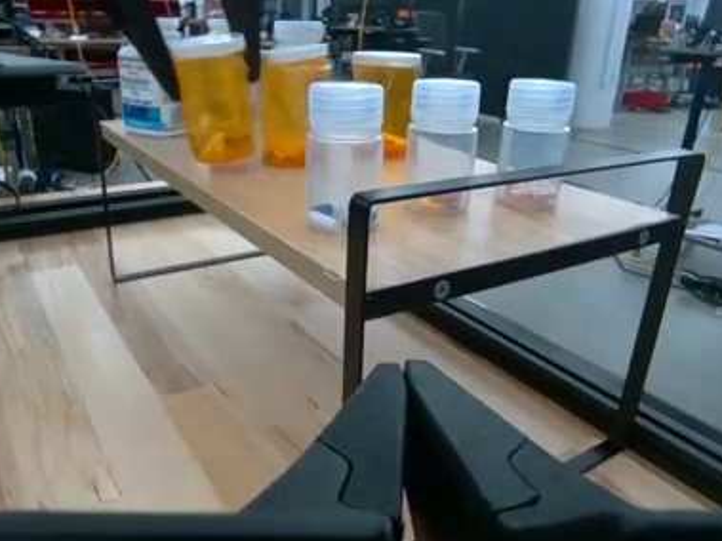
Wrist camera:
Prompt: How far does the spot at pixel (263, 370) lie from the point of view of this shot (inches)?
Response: 17.1 inches

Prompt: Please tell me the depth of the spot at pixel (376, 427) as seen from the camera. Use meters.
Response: 0.078 meters

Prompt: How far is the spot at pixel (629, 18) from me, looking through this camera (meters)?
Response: 3.478 meters

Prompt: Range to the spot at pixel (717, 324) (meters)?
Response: 1.962 meters

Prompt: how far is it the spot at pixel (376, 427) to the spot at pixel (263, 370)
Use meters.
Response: 0.367 meters

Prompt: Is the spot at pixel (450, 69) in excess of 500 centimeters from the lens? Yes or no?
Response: no

